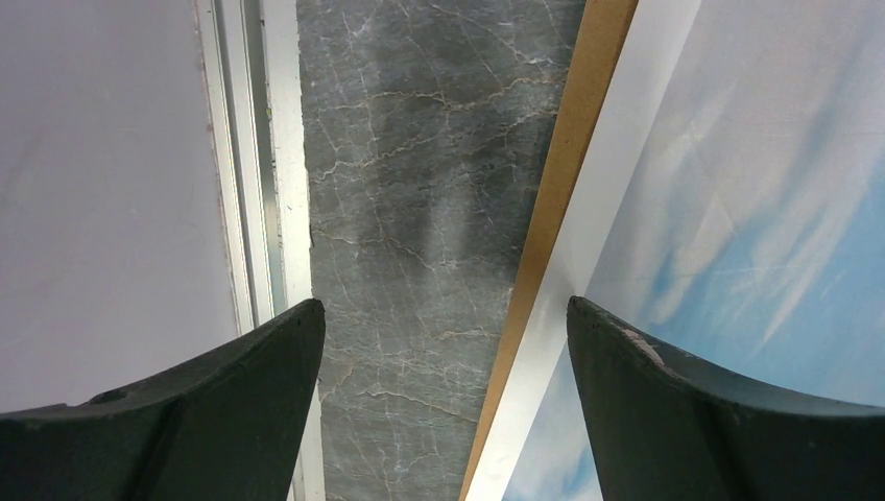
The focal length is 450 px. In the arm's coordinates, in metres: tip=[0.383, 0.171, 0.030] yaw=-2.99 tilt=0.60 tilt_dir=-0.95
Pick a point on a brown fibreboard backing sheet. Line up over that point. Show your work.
Brown fibreboard backing sheet: pixel (569, 146)
Spot straight below the gripper: (459, 284)
Gap right in the image ≈ 0.035 m
Gap up in the image ≈ 0.052 m
Image right, in the arm's axes = (cos(yaw), sin(yaw)) = (cos(-2.99), sin(-2.99)) = (-0.989, -0.151)
Image up, in the arm's axes = (-sin(yaw), cos(yaw)) = (0.151, -0.989)
Move = gap right * image right + gap up * image up = 0.035 * (-0.989, -0.151) + 0.052 * (0.151, -0.989) = (-0.027, -0.057) m
New position = tip + move = (0.383, 0.171) + (-0.027, -0.057) = (0.356, 0.114) m
Distance to move = sqrt((-0.027)^2 + (-0.057)^2) = 0.063 m
Lined up already (within 0.02 m)? 0.063 >= 0.02, so no
